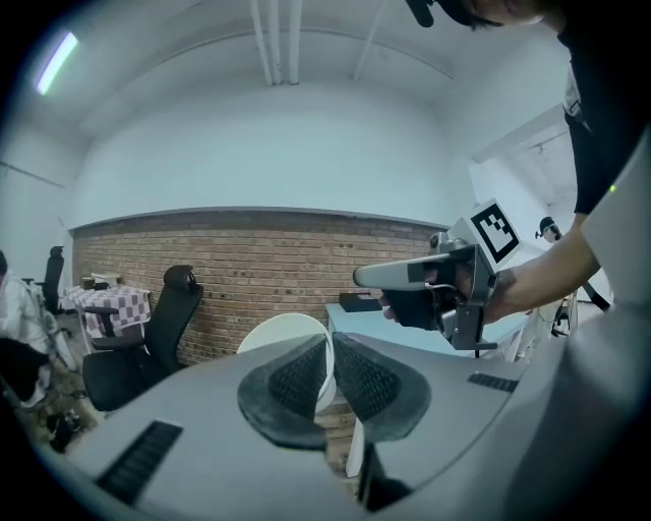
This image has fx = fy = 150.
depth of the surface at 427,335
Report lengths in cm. ~60.2 centimeters
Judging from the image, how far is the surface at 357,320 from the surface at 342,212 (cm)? ~71.1 centimeters
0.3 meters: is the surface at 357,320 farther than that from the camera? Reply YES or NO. YES
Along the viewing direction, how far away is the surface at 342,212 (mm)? ~1047 millimeters
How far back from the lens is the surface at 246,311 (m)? ~1.029 meters
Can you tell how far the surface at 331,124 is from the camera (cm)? ~102.1 centimeters
